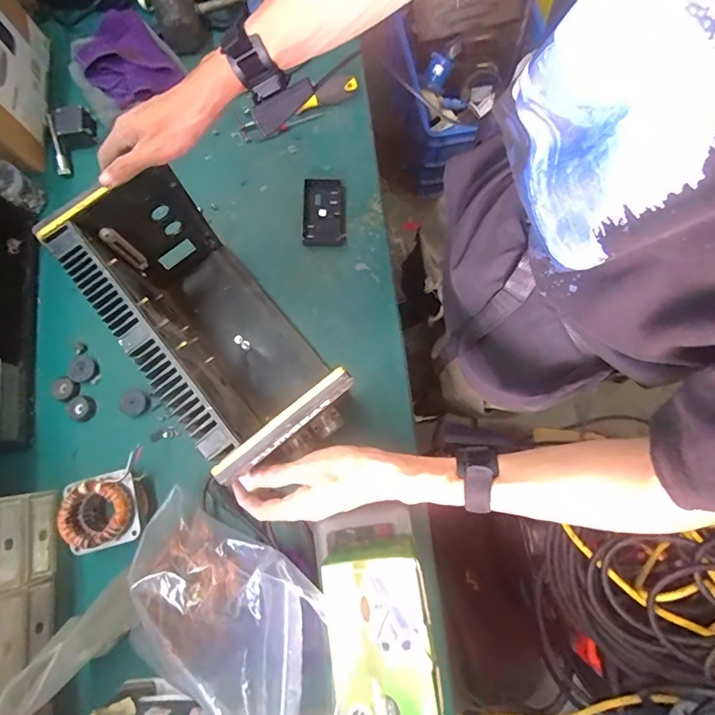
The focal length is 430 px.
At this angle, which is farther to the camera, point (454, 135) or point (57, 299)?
point (454, 135)

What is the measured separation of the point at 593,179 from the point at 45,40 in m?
0.875

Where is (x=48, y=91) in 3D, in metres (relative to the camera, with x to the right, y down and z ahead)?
(-0.505, -0.436, 0.711)

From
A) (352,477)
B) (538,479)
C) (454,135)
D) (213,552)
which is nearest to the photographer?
(538,479)

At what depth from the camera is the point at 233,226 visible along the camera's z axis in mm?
708

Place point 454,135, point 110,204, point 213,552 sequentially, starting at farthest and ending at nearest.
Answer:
point 454,135, point 213,552, point 110,204

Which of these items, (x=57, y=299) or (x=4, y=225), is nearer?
(x=4, y=225)

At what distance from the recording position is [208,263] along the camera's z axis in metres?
0.682

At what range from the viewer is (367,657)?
17.49 inches

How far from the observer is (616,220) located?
0.265m

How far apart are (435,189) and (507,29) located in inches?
18.16

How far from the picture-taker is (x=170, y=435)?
633 mm

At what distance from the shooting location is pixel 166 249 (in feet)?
1.995

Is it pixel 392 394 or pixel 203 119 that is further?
pixel 392 394

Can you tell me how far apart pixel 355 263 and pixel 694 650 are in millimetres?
698

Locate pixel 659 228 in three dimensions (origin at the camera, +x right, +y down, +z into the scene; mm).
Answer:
(167, -71, 240)

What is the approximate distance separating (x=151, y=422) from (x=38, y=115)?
0.534m

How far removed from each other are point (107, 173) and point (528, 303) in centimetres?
44.6

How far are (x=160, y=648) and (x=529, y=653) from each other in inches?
28.50

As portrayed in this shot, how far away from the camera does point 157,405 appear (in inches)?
25.37

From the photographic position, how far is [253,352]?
0.654m

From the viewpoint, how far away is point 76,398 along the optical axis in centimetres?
64.0

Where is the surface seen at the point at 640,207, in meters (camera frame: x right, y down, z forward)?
(0.160, -0.085, 0.245)
